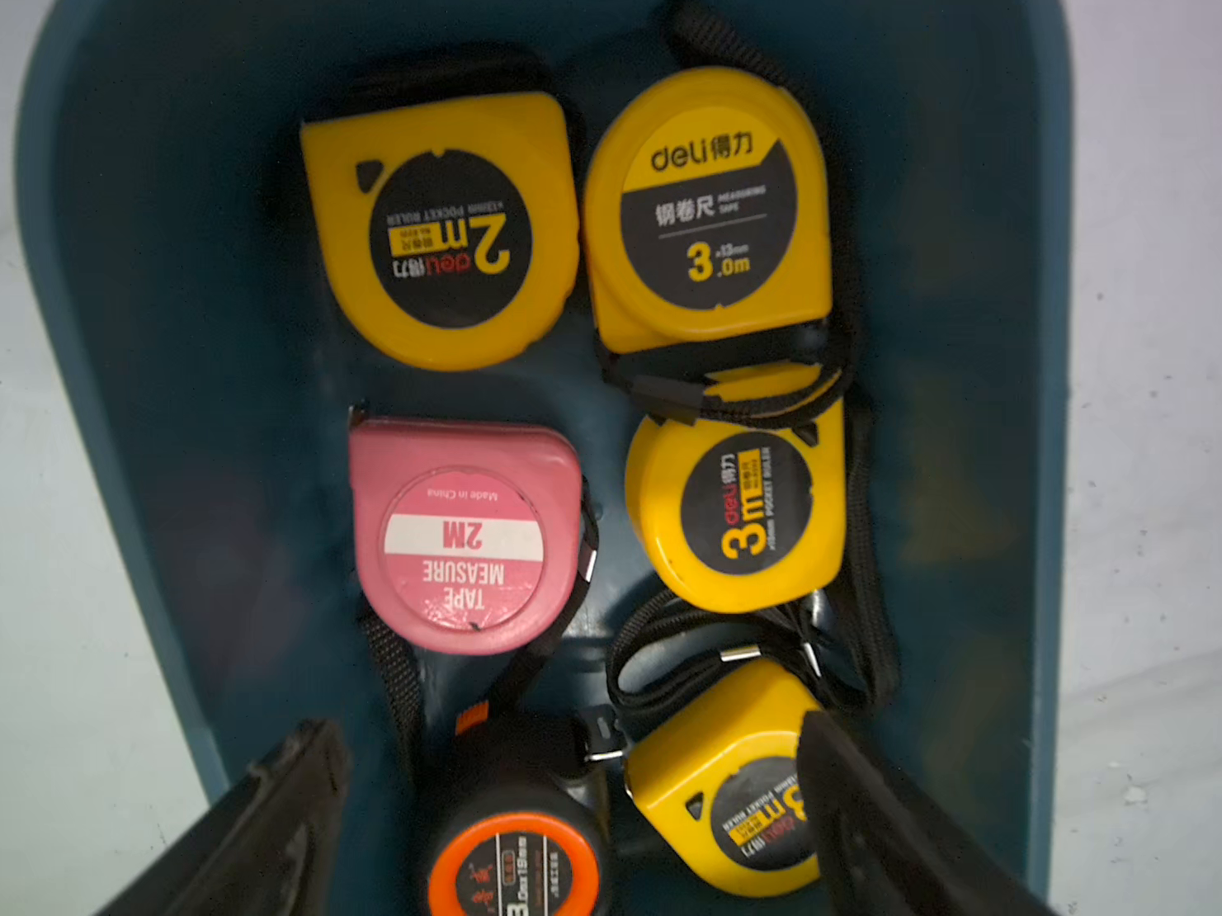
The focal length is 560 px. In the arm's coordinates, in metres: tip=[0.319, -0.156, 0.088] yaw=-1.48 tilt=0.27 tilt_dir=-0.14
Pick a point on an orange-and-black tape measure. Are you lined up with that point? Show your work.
Orange-and-black tape measure: at (511, 857)
Spot straight below the gripper: (535, 585)
Error right in the picture: about -0.007 m
Error up in the picture: about -0.063 m
Picture right, in the arm's axes = (cos(yaw), sin(yaw)) = (cos(-1.48), sin(-1.48)) = (0.091, -0.996)
Picture up, in the arm's axes = (-sin(yaw), cos(yaw)) = (0.996, 0.091)
Move = error right * picture right + error up * picture up = -0.007 * (0.091, -0.996) + (-0.063) * (0.996, 0.091) = (-0.063, 0.001) m
Target = tip + move = (0.319, -0.156) + (-0.063, 0.001) = (0.256, -0.155) m
Length of the move = sqrt((-0.063)^2 + 0.001^2) = 0.063 m
Lined up (within 0.02 m)? 0.063 >= 0.02, so no
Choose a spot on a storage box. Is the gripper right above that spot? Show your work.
Storage box: at (138, 285)
Spot straight below the gripper: (535, 585)
Error right in the picture: about -0.072 m
Error up in the picture: about 0.071 m
Picture right, in the arm's axes = (cos(yaw), sin(yaw)) = (cos(-1.48), sin(-1.48)) = (0.091, -0.996)
Picture up, in the arm's axes = (-sin(yaw), cos(yaw)) = (0.996, 0.091)
Move = error right * picture right + error up * picture up = -0.072 * (0.091, -0.996) + 0.071 * (0.996, 0.091) = (0.064, 0.078) m
Target = tip + move = (0.319, -0.156) + (0.064, 0.078) = (0.383, -0.078) m
Length of the move = sqrt(0.064^2 + 0.078^2) = 0.101 m
Lined up (within 0.02 m)? 0.101 >= 0.02, so no
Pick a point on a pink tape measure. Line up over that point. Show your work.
Pink tape measure: at (464, 535)
Spot straight below the gripper: (535, 585)
Error right in the picture: about -0.018 m
Error up in the picture: about 0.013 m
Picture right, in the arm's axes = (cos(yaw), sin(yaw)) = (cos(-1.48), sin(-1.48)) = (0.091, -0.996)
Picture up, in the arm's axes = (-sin(yaw), cos(yaw)) = (0.996, 0.091)
Move = error right * picture right + error up * picture up = -0.018 * (0.091, -0.996) + 0.013 * (0.996, 0.091) = (0.011, 0.019) m
Target = tip + move = (0.319, -0.156) + (0.011, 0.019) = (0.330, -0.137) m
Length of the move = sqrt(0.011^2 + 0.019^2) = 0.022 m
Lined up before moving (within 0.02 m)? 0.022 >= 0.02, so no
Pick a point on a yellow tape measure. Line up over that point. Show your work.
Yellow tape measure: at (733, 793)
Spot straight below the gripper: (535, 585)
Error right in the picture: about 0.052 m
Error up in the picture: about -0.054 m
Picture right, in the arm's axes = (cos(yaw), sin(yaw)) = (cos(-1.48), sin(-1.48)) = (0.091, -0.996)
Picture up, in the arm's axes = (-sin(yaw), cos(yaw)) = (0.996, 0.091)
Move = error right * picture right + error up * picture up = 0.052 * (0.091, -0.996) + (-0.054) * (0.996, 0.091) = (-0.049, -0.057) m
Target = tip + move = (0.319, -0.156) + (-0.049, -0.057) = (0.270, -0.213) m
Length of the move = sqrt((-0.049)^2 + (-0.057)^2) = 0.075 m
Lined up before moving (within 0.02 m)? 0.075 >= 0.02, so no
